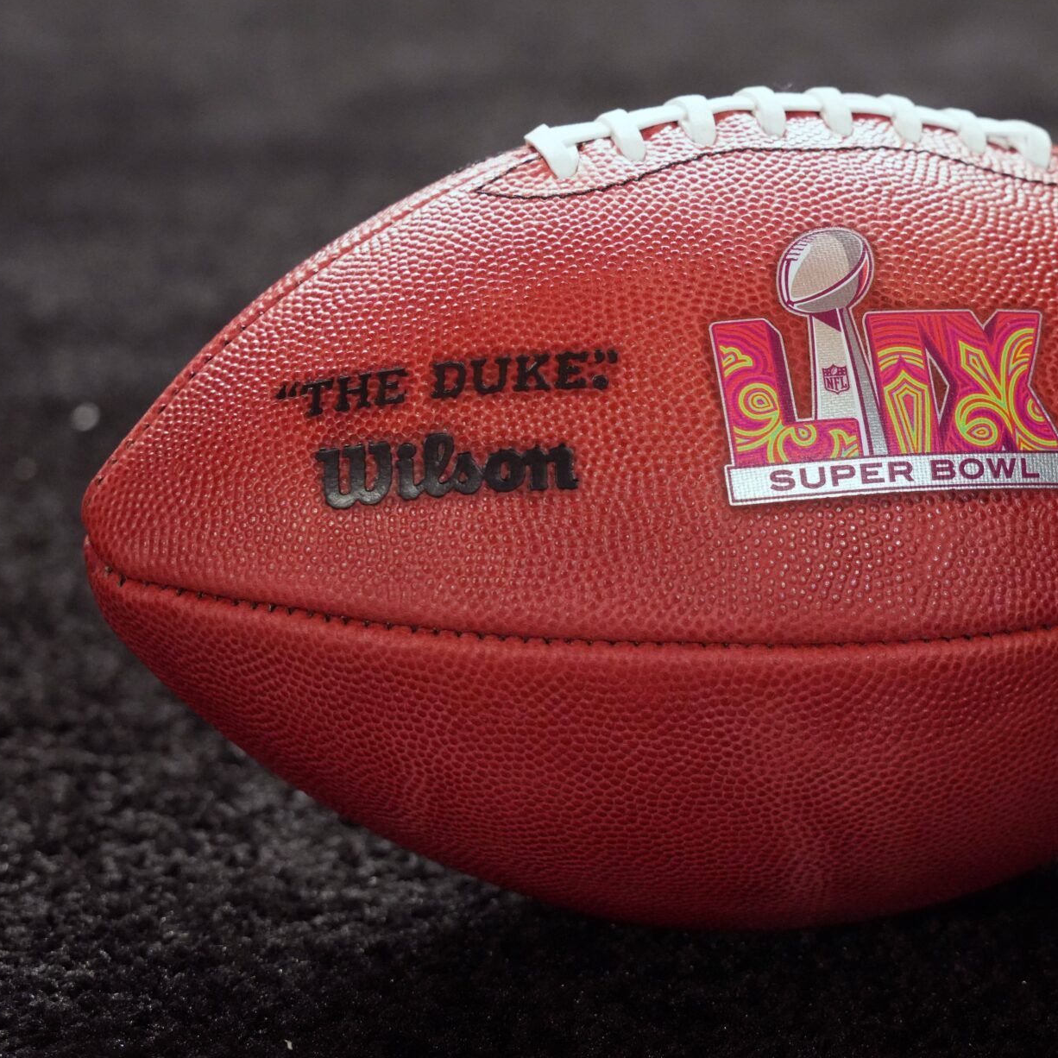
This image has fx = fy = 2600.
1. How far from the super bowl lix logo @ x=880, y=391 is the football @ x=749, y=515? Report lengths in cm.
Close to 3.8 centimetres.
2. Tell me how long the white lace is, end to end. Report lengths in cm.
Roughly 11.6 centimetres at its longest.
